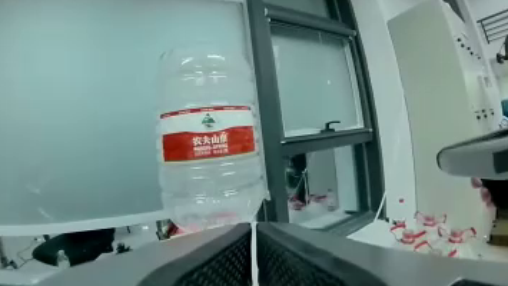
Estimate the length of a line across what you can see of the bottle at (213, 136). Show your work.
Real size ≈ 21.0 cm
Opposite edges: (158, 143), (257, 132)
Size in the image = √((257 - 158)² + (143 - 132)²) = 100 px
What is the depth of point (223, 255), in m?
0.080
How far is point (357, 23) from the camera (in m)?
1.515
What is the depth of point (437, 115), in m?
1.046
